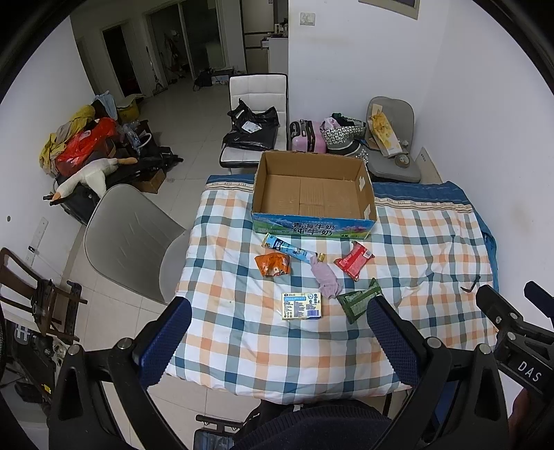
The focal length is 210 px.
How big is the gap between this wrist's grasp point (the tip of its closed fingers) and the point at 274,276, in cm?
43.1

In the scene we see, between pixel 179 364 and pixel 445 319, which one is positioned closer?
pixel 179 364

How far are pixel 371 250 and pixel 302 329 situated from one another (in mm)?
306

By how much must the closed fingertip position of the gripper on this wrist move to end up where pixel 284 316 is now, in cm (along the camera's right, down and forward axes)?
(1.2, 15.4, 33.9)

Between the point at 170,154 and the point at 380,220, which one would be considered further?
the point at 170,154

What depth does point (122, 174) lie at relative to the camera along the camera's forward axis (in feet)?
4.330

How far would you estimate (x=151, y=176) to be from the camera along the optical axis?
5.421 feet

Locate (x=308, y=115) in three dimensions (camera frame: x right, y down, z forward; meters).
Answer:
(0.213, -0.877, 1.369)

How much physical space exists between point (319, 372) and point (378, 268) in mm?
332

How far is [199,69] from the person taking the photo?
3138mm

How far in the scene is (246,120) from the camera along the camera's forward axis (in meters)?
1.295

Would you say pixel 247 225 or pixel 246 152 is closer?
pixel 247 225

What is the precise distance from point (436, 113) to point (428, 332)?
1309 mm

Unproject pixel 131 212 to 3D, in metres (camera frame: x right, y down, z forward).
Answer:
(-0.602, -0.091, 0.715)

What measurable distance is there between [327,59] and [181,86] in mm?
3731

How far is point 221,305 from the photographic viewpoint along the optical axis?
0.515 m

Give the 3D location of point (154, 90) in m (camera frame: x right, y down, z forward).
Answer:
(-2.591, -2.999, 3.088)

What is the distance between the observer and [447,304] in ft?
1.641

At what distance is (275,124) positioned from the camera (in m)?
1.353

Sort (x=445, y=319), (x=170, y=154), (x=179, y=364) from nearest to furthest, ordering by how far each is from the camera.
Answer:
(x=179, y=364) < (x=445, y=319) < (x=170, y=154)

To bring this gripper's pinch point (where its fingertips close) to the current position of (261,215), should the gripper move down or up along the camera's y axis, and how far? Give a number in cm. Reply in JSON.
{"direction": "up", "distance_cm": 8.4}

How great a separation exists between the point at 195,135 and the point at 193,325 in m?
2.313

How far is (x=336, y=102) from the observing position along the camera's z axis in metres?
1.247

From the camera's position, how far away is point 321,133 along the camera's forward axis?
1239 millimetres

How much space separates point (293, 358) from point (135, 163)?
1.851m

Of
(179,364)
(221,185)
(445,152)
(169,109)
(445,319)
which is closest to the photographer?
(179,364)

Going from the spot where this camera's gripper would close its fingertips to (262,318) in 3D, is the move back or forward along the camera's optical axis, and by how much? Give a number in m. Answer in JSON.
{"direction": "forward", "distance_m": 0.365}
